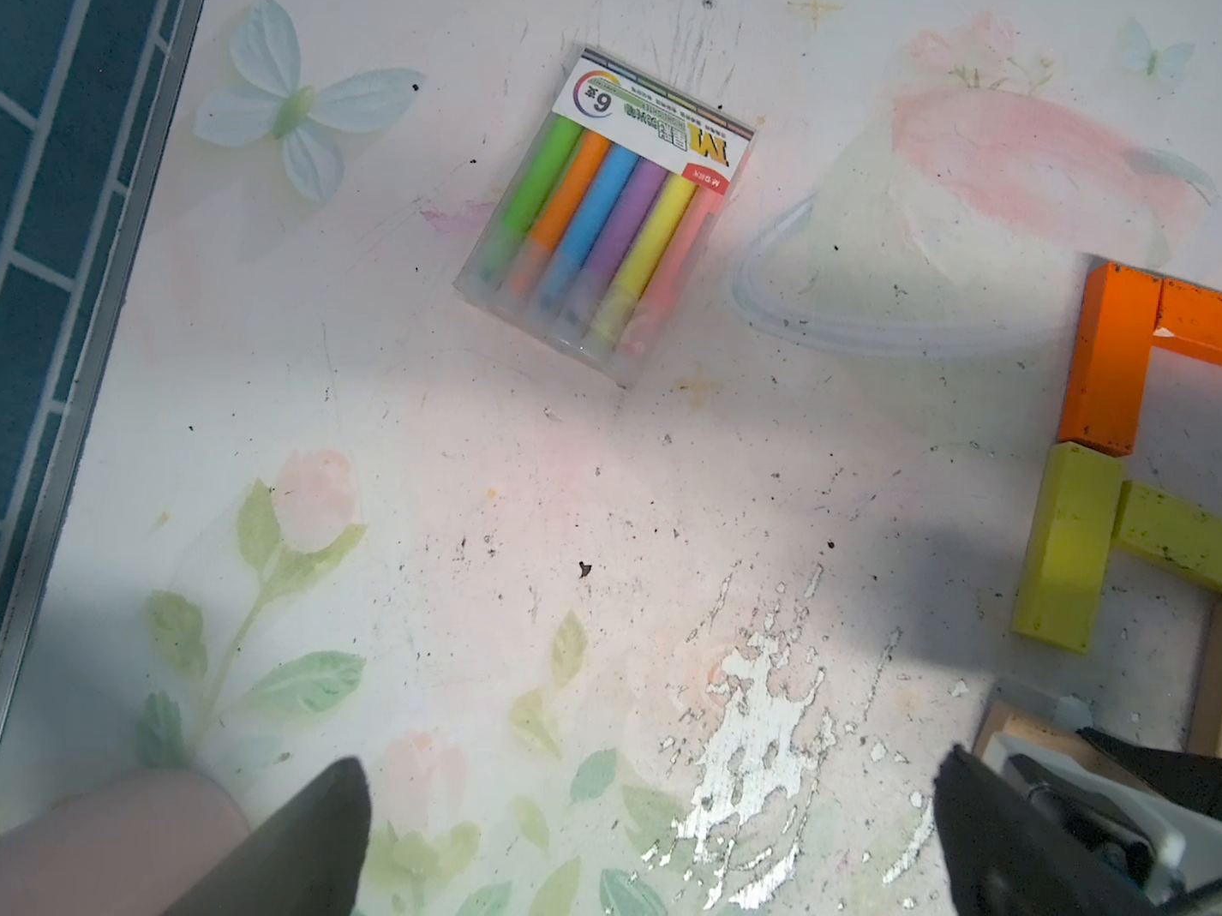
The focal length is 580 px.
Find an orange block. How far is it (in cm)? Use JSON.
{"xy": [1123, 292], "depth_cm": 29.3}
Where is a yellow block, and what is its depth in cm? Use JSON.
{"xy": [1192, 542], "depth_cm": 27.5}
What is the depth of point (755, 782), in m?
0.27
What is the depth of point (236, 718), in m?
0.27
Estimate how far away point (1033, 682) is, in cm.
27.6
